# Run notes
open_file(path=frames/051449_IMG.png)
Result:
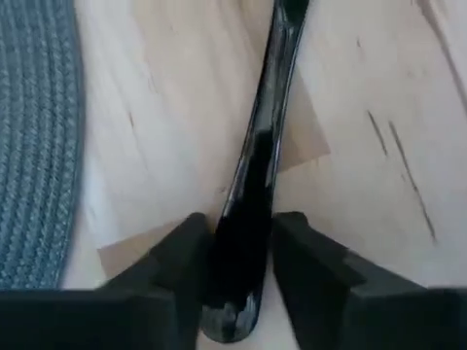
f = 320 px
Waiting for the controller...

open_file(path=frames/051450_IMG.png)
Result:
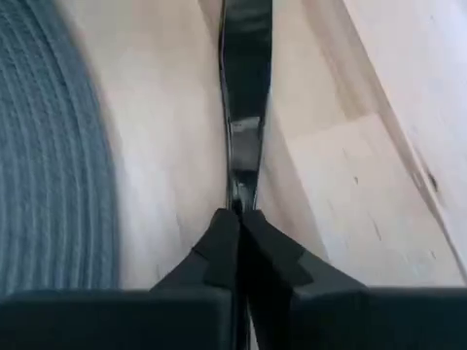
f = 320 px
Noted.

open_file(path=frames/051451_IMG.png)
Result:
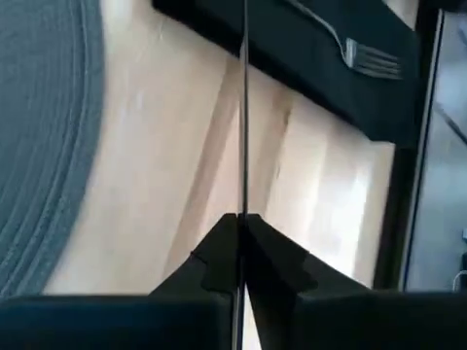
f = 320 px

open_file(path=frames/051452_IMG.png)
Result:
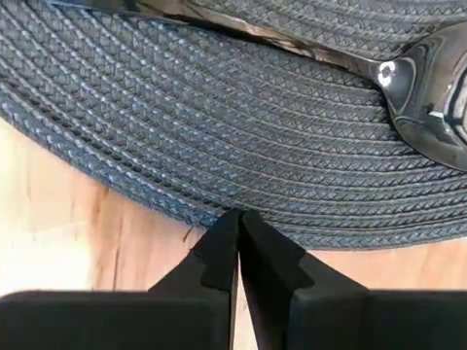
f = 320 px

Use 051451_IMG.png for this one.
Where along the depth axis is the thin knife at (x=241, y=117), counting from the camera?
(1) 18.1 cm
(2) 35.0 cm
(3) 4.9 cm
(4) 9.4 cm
(1)
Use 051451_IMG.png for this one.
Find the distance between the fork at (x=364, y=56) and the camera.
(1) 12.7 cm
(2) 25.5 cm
(2)
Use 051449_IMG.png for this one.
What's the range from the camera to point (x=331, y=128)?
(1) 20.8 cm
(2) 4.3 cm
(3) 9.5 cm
(3)
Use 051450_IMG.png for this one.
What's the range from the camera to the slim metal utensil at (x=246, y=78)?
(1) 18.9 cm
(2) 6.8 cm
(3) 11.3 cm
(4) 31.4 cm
(3)
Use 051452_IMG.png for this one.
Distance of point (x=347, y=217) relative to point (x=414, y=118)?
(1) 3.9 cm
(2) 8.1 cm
(1)
